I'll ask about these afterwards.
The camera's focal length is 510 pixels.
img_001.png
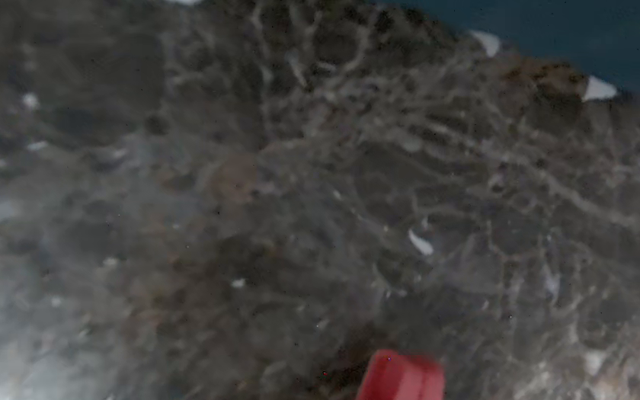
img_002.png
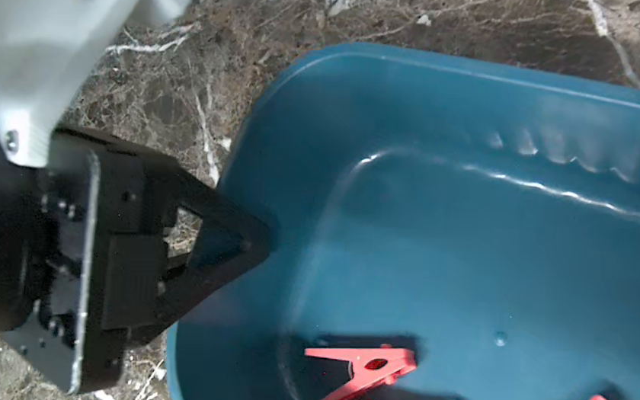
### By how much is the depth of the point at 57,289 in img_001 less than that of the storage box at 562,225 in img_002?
12.0 cm

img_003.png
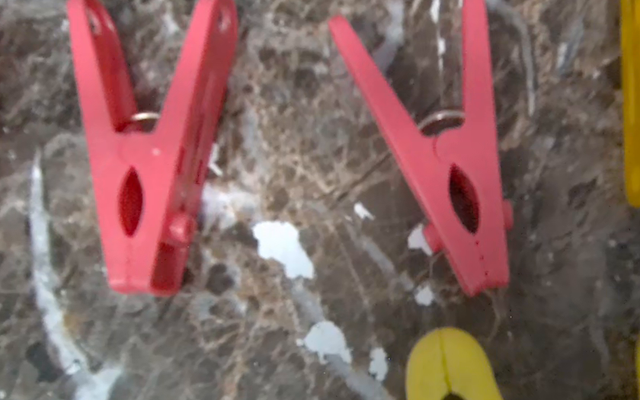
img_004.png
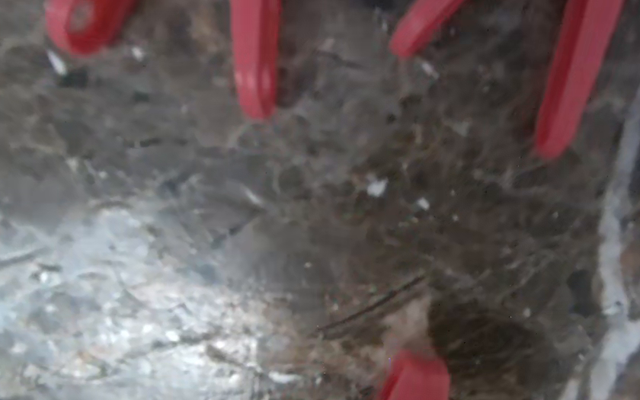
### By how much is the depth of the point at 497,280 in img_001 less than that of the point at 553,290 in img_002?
10.4 cm

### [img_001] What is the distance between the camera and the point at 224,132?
Roughly 9.6 cm

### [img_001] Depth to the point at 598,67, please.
Roughly 9.3 cm

